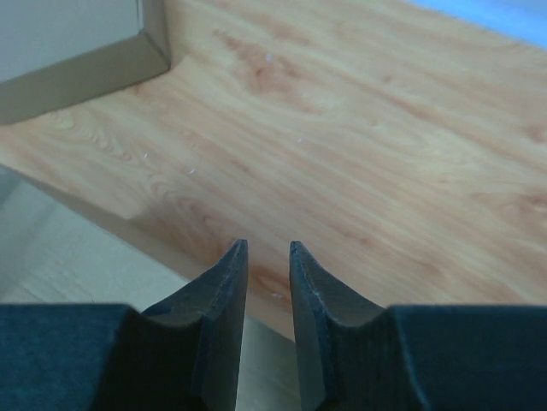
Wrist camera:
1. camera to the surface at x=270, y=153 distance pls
36.2 centimetres
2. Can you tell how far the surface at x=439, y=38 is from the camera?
35.4 centimetres
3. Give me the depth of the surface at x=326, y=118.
35.9 centimetres
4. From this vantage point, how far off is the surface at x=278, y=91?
37.8 centimetres
